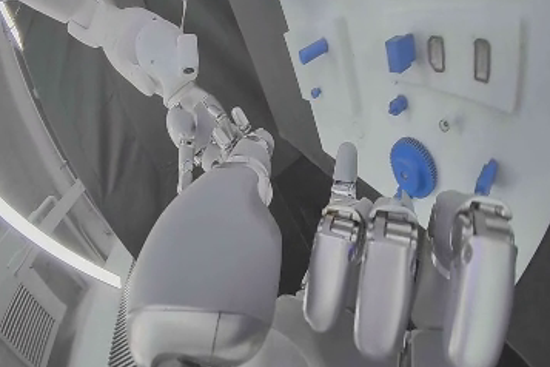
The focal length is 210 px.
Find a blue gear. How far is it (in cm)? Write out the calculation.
Position in the image: (413, 168)
Edge pixels: (404, 138), (423, 196)
Apparent size = sqrt((423 - 404)**2 + (196 - 138)**2) = 61 px
Actual size ~ 5.9 cm
Distance from the camera = focal length * actual size / apparent size = 210 * 5.9 / 61 = 20.3 cm
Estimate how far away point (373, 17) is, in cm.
17.6
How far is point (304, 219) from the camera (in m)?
1.005
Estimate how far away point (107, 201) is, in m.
1.020
